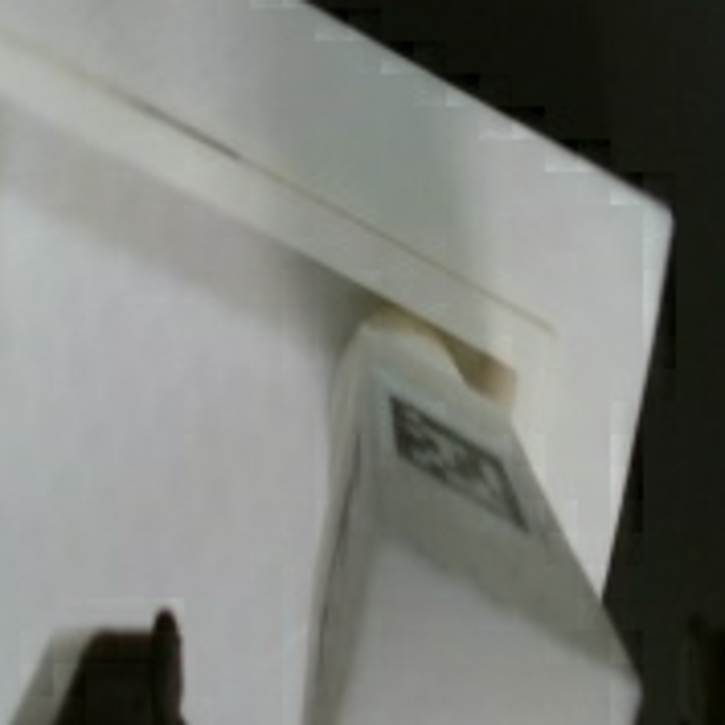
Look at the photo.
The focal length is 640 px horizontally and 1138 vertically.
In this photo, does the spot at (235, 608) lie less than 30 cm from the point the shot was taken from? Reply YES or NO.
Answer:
YES
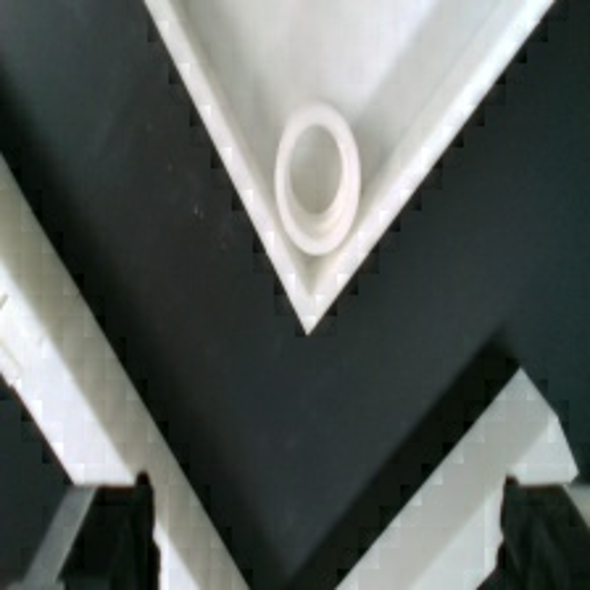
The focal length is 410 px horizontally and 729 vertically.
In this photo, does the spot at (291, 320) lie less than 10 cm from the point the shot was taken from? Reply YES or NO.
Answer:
NO
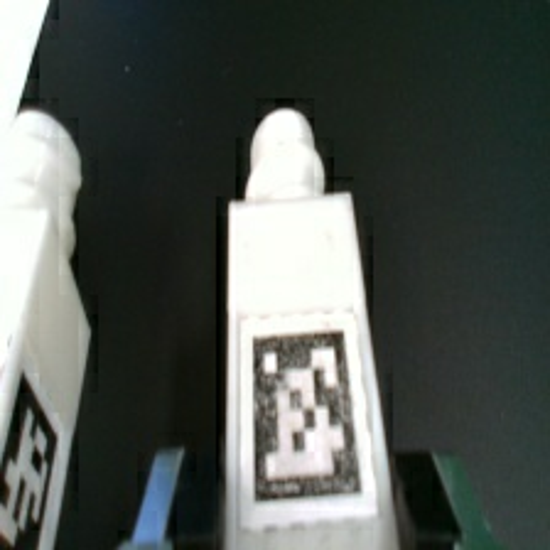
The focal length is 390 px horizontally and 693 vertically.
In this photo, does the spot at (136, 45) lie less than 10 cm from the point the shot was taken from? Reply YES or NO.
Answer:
NO
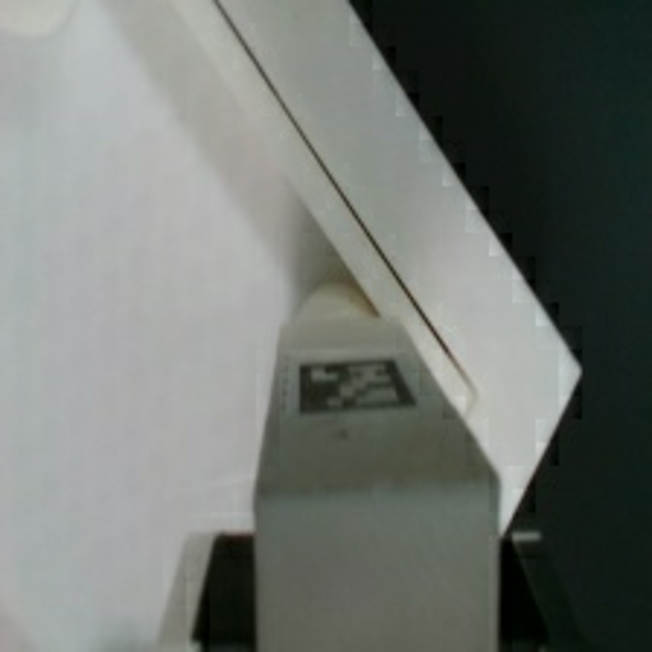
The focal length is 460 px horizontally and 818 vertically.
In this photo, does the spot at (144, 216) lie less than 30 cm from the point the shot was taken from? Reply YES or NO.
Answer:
YES
